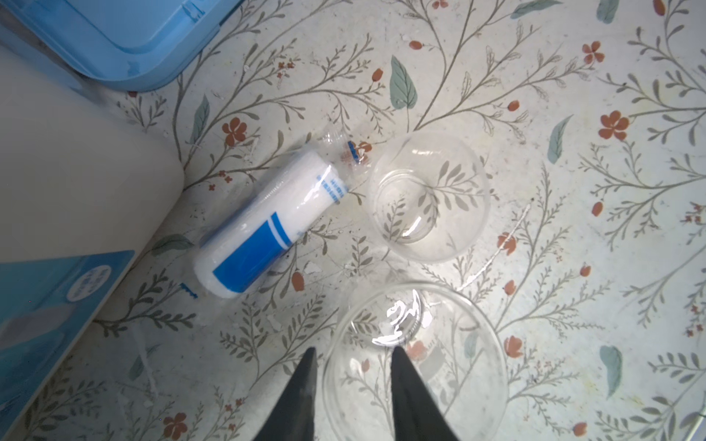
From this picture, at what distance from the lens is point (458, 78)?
0.512 ft

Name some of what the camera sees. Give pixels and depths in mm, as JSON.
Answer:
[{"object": "white bin", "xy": [76, 172], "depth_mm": 86}]

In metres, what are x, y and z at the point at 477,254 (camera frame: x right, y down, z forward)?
(0.075, 0.019, 0.149)

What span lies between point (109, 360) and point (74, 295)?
0.054m

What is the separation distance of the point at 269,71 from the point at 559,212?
7.77 inches

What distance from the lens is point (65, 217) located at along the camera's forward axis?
90 millimetres

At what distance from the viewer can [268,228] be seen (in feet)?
0.386

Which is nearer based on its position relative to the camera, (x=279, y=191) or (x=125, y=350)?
(x=279, y=191)

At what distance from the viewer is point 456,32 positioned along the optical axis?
0.158 m

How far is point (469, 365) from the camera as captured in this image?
0.143m

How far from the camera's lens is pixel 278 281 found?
14.7 centimetres

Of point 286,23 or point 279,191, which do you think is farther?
point 286,23

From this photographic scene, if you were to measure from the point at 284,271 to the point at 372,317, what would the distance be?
5.8cm

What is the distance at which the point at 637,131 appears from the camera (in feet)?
0.508

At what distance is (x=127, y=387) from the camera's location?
142 millimetres

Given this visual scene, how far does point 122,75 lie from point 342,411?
227mm

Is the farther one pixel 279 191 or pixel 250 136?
pixel 250 136

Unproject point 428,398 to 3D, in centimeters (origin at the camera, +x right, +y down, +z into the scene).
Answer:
(2.1, 4.7, 6.9)
